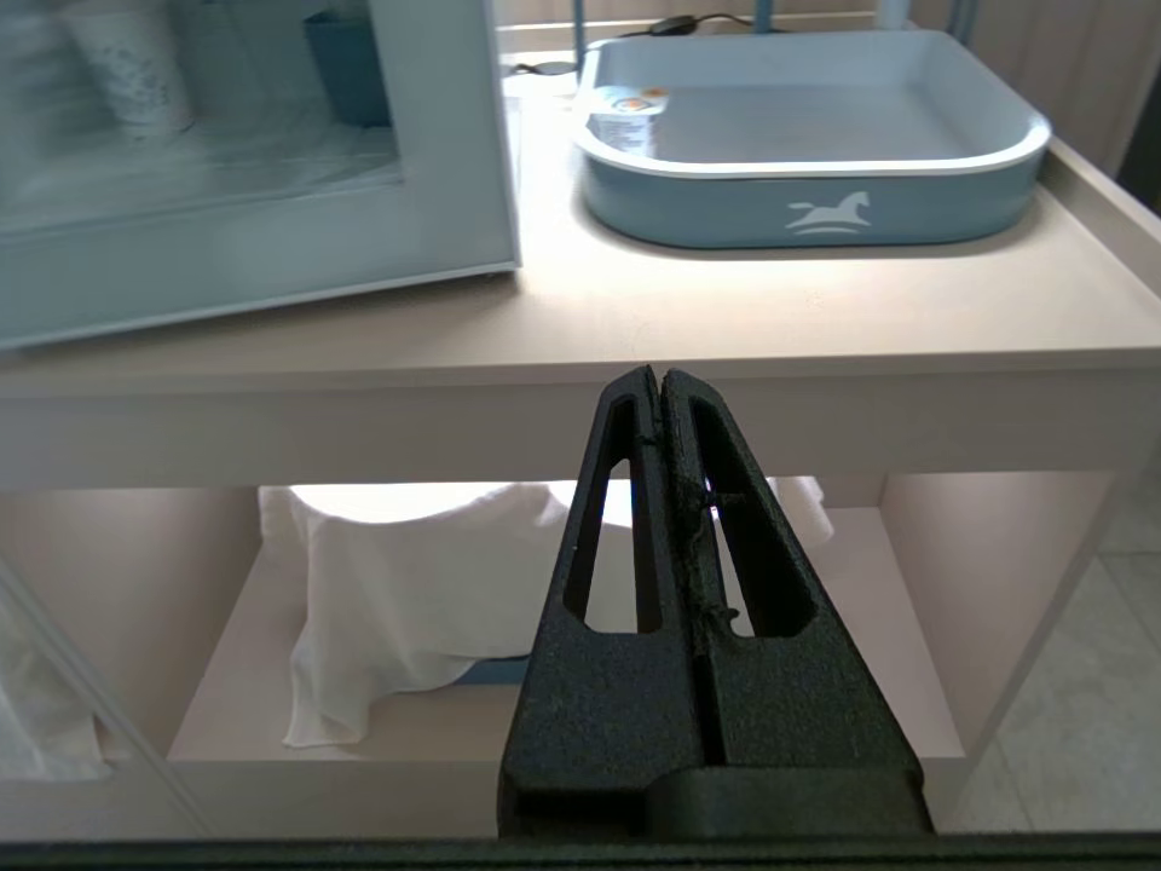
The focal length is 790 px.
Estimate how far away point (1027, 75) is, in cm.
100.8
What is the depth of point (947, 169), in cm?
51.1
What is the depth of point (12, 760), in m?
0.809
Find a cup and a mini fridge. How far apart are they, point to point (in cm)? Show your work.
Cup: at (110, 40), depth ≈ 56.7 cm
Mini fridge: at (115, 165), depth ≈ 57.2 cm
Difference in the image plane ≈ 8.8 cm
Depth difference = 57.2 - 56.7 = 0.5 cm
Distance = √(difference in the image plane² + depth difference²) = √(8.8² + 0.5²) = 8.8 cm
